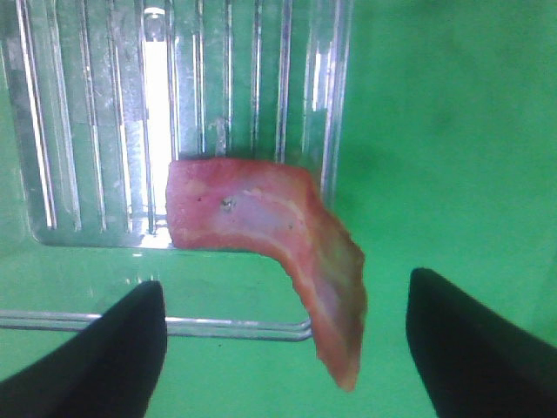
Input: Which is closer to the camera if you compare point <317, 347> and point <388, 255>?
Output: point <317, 347>
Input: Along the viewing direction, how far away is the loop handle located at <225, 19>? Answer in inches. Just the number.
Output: No loop handle in this image.
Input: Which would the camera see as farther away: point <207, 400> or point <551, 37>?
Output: point <207, 400>
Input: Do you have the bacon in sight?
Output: Yes.
